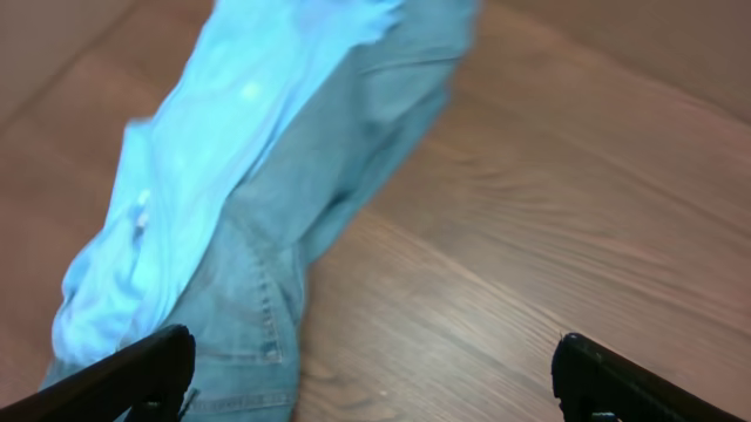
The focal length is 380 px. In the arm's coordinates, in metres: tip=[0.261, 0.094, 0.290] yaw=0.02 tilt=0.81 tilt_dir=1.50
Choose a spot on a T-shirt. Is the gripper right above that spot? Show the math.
T-shirt: at (201, 176)
Where the gripper would land: (345, 349)
Offset right in the image ≈ -0.144 m
Offset up in the image ≈ 0.154 m
Image right, in the arm's axes = (cos(yaw), sin(yaw)) = (cos(0.02), sin(0.02)) = (1.000, 0.020)
Image up, in the arm's axes = (-sin(yaw), cos(yaw)) = (-0.020, 1.000)
Move = offset right × image right + offset up × image up = -0.144 × (1.000, 0.020) + 0.154 × (-0.020, 1.000) = (-0.147, 0.151) m
Target = tip + move = (0.261, 0.094) + (-0.147, 0.151) = (0.114, 0.245) m
Length of the move = √((-0.147)² + 0.151²) = 0.211 m
Lined up (within 0.02 m)? 0.211 ≥ 0.02, so no
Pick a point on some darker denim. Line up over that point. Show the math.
Darker denim: at (340, 152)
Where the gripper would land: (345, 349)
Offset right in the image ≈ -0.012 m
Offset up in the image ≈ 0.169 m
Image right, in the arm's axes = (cos(yaw), sin(yaw)) = (cos(0.02), sin(0.02)) = (1.000, 0.020)
Image up, in the arm's axes = (-sin(yaw), cos(yaw)) = (-0.020, 1.000)
Move = offset right × image right + offset up × image up = -0.012 × (1.000, 0.020) + 0.169 × (-0.020, 1.000) = (-0.015, 0.169) m
Target = tip + move = (0.261, 0.094) + (-0.015, 0.169) = (0.246, 0.263) m
Length of the move = √((-0.015)² + 0.169²) = 0.170 m
Lined up already (within 0.02 m)? 0.170 ≥ 0.02, so no
